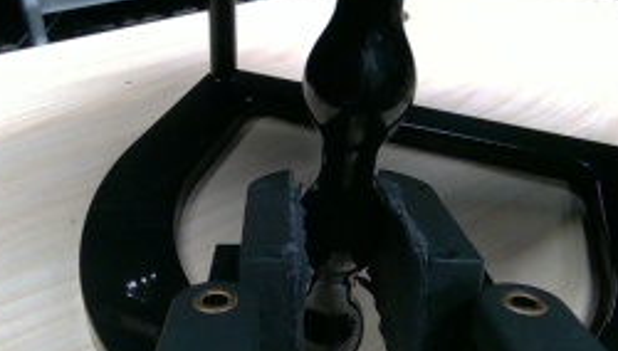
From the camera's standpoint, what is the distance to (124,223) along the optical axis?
232 mm

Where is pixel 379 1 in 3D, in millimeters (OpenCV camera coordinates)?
(10, -26, 81)

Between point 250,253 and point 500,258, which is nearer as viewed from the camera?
point 250,253

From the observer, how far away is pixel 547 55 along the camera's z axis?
17.21 inches

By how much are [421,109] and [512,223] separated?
0.311ft

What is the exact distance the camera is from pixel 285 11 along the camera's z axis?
481 mm

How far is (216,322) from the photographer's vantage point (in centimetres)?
6.6

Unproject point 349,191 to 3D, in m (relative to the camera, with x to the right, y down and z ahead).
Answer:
(0.007, 0.003, 0.093)

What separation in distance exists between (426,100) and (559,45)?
0.168 metres

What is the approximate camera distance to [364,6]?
0.268 ft

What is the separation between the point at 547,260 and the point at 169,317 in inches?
8.77

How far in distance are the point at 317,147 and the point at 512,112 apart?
5.50 inches

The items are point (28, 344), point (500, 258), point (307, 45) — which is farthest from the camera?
point (307, 45)

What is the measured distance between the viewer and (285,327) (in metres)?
0.077

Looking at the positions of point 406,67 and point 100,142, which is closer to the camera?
point 406,67

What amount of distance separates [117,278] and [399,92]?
0.160 metres

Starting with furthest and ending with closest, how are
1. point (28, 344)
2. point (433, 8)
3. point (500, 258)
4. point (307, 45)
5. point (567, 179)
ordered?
point (433, 8) → point (307, 45) → point (567, 179) → point (500, 258) → point (28, 344)

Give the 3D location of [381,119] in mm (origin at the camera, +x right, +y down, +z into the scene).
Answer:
(12, -9, 87)

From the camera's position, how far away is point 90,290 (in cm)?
20.4

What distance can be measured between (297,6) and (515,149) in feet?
0.884

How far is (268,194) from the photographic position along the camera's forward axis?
9.6cm

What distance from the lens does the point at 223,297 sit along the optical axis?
72 millimetres

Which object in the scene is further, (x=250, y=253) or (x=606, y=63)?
(x=606, y=63)
